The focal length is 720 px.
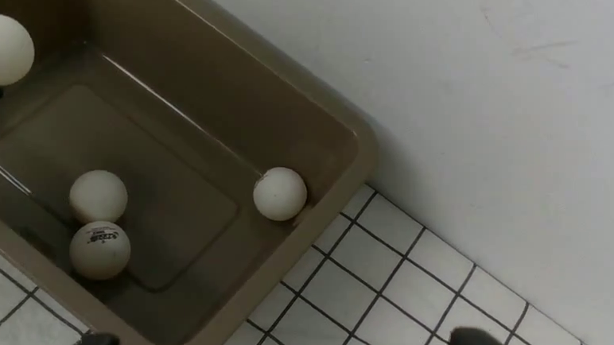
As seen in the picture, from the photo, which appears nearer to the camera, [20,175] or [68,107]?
[20,175]

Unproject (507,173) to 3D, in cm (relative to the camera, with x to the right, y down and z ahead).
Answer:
(13.6, 0.1, 50.2)

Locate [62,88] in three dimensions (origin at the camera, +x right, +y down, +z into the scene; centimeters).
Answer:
(-19.7, -6.8, 57.3)

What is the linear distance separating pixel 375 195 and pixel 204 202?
14.0 centimetres

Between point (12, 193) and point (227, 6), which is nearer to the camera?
point (12, 193)

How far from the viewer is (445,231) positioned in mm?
577

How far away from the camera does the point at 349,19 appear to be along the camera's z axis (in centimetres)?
49.9

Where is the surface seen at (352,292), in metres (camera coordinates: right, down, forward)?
(0.034, 0.090, 0.539)

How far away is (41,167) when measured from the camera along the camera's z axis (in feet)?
1.742

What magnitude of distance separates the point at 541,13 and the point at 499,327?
0.247 metres

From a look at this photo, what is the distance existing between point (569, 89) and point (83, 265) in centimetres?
32.3

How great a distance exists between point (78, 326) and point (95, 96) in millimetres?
195

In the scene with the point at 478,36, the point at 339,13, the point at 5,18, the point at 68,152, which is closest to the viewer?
the point at 5,18

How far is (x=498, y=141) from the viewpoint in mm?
489

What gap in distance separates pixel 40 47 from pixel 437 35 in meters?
0.318

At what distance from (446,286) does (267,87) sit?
206mm

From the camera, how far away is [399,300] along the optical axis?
54.4 cm

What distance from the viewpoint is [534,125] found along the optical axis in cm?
46.3

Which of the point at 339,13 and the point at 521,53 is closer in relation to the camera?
the point at 521,53

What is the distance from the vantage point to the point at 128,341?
387 millimetres

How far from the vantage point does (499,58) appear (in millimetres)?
448

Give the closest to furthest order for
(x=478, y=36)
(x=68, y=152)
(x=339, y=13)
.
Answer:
(x=478, y=36) < (x=339, y=13) < (x=68, y=152)

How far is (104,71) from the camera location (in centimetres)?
59.2
